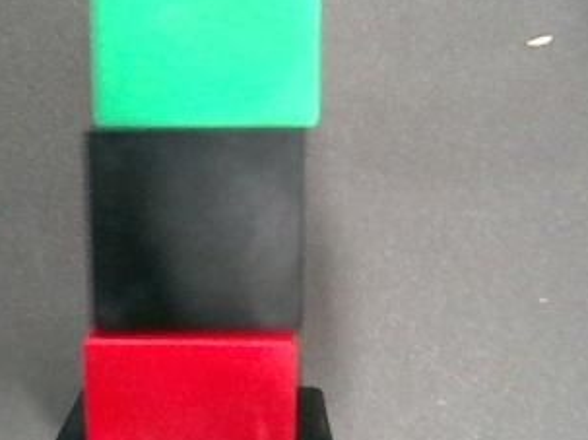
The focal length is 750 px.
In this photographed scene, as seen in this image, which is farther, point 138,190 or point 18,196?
point 18,196

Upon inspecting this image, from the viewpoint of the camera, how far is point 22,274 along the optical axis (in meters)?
0.158

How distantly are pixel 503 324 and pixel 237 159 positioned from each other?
3.16 inches

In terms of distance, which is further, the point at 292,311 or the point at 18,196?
the point at 18,196

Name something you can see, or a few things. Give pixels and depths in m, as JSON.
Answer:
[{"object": "red cube", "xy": [191, 427], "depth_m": 0.128}, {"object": "black cube", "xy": [195, 223], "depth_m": 0.127}]

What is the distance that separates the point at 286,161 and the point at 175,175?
0.062ft

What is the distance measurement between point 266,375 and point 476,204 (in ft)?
0.221

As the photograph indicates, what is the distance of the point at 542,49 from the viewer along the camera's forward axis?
16.7 centimetres

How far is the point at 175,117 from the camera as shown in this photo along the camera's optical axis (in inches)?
4.78

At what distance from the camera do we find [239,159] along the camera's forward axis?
0.412 feet

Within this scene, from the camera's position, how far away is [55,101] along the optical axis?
0.154 metres

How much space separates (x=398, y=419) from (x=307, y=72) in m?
0.087

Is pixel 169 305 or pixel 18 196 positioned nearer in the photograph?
pixel 169 305

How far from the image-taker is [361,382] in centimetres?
17.0

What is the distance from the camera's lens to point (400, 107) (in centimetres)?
16.4

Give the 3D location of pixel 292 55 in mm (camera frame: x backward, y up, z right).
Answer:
(-121, 27, 0)

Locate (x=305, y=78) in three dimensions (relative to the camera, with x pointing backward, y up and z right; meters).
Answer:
(-0.122, 0.023, 0.002)

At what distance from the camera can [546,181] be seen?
17.0 cm
